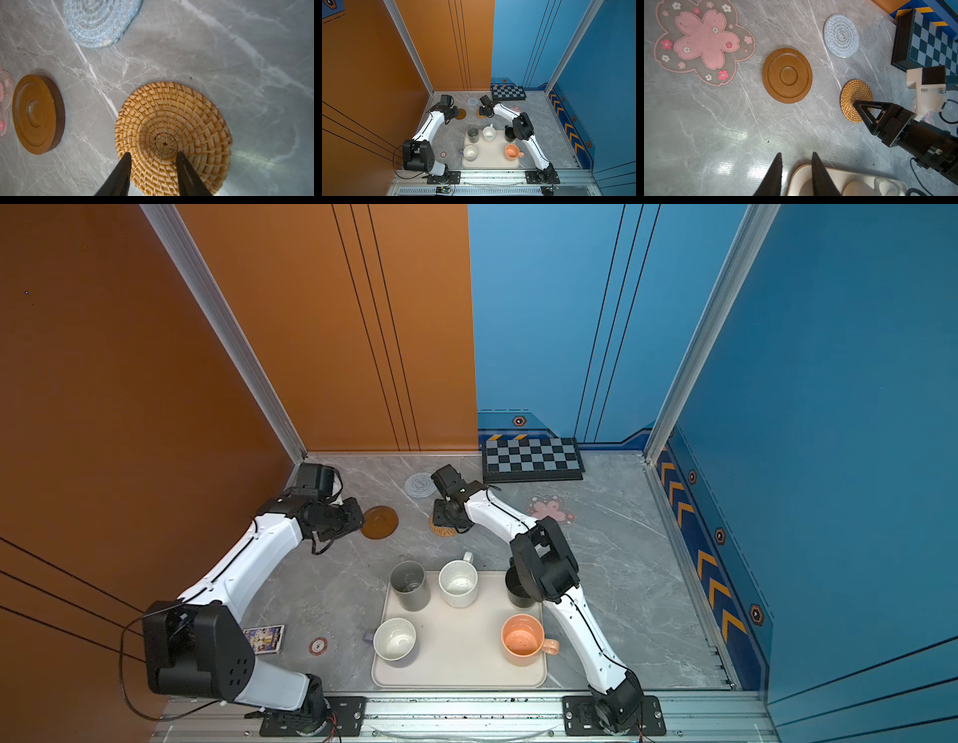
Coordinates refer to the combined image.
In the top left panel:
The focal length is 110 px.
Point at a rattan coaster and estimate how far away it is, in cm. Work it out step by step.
Location: (169, 119)
Endpoints: (115, 138), (232, 138)
Size in the image = 232 − 115 = 117 px
Physical size ≈ 10.9 cm
Depth = focal length × physical size / size in the image = 110 × 10.9 / 117 = 10.2 cm
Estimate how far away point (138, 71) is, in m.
0.114
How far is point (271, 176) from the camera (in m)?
0.081
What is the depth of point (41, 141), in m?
0.158
